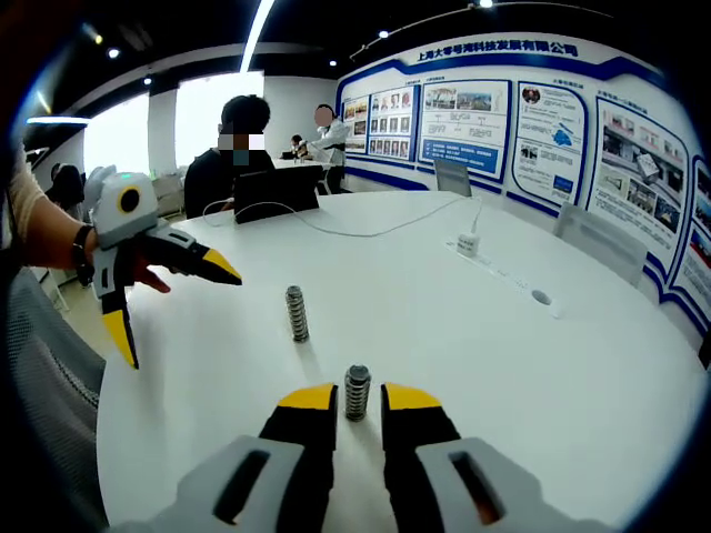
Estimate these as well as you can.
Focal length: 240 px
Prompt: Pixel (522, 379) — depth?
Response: 17.2 cm

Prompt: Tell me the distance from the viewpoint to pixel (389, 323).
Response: 24.4 cm

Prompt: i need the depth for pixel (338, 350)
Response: 20.9 cm

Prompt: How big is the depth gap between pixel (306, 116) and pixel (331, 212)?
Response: 318.2 cm

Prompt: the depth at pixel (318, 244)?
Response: 40.9 cm

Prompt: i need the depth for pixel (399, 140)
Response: 275.4 cm

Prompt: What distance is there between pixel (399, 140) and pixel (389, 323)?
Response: 316.4 cm

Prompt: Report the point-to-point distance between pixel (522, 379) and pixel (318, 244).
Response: 36.7 cm

